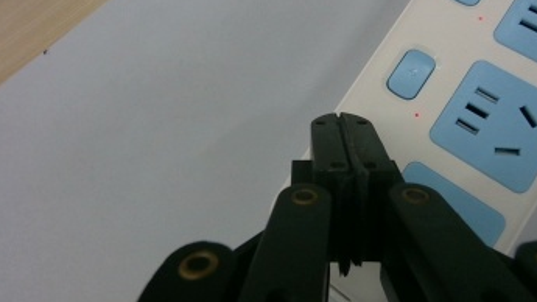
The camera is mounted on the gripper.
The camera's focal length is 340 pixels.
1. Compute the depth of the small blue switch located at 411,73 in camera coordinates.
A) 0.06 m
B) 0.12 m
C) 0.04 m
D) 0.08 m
B) 0.12 m
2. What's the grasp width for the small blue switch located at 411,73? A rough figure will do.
0.01 m.
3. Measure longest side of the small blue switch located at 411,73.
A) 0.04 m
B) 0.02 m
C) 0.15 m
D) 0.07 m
B) 0.02 m
